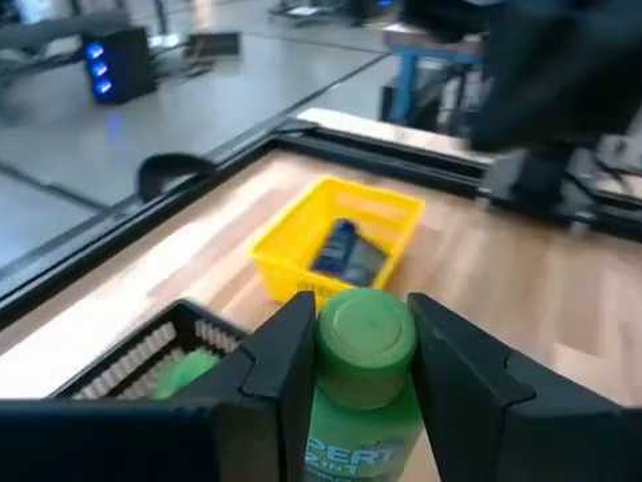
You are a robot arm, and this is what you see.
How far does the yellow basket located at 339,248 sit from the cap located at 361,334, in centimeters? Reply in plain English.
Answer:
About 32.9 cm apart.
How far does the small green bottle located at 357,400 sit from the spot at pixel 230,70, in centimeters? Reply in plain English.
Answer:
About 432.2 cm apart.
How far does the spot at pixel 265,273 sit from the spot at pixel 425,343, in centimeters? Reply in plain English.
Answer:
About 28.9 cm apart.
How far does the spot at pixel 56,23 sit from the spot at pixel 59,134, in centimeters? Reply in plain English.
Answer:
About 96.2 cm apart.
